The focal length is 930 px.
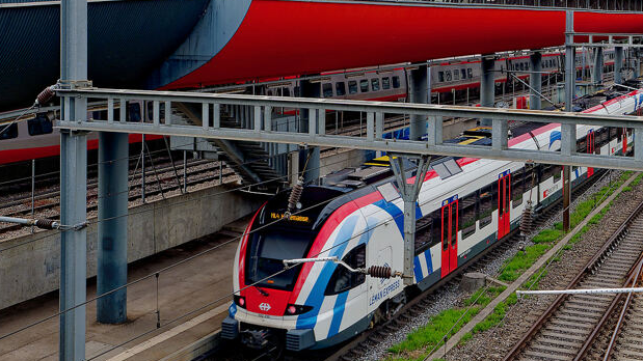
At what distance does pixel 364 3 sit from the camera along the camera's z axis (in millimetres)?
19585

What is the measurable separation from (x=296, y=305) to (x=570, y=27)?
17.8 meters

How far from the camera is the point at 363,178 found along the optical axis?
18.6 meters

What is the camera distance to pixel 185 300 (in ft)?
64.5

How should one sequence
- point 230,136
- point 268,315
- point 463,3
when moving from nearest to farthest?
1. point 230,136
2. point 268,315
3. point 463,3

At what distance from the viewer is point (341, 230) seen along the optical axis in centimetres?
1619

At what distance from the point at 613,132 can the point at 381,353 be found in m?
22.5

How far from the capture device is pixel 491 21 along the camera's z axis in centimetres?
2823

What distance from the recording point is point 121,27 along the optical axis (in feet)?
46.9

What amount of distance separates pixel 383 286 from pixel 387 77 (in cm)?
2272

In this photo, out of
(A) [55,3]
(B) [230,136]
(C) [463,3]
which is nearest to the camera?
(B) [230,136]

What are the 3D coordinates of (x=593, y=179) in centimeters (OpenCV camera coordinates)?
(1036, -3, 3537)

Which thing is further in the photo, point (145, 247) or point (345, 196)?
point (145, 247)

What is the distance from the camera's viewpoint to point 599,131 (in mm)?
34358

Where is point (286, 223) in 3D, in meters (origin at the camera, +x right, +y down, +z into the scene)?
(-0.62, 0.76, 16.39)

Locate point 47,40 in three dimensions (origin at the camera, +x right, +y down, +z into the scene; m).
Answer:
(-3.98, -2.03, 13.38)

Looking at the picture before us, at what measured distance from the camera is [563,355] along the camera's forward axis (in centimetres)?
1706

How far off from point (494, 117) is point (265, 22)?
24.3 ft

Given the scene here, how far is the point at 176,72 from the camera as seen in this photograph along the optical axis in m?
16.4

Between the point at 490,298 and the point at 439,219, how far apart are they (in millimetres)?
2050

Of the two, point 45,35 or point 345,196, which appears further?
point 345,196

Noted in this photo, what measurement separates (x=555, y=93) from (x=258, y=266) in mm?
32672

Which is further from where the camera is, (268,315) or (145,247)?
(145,247)
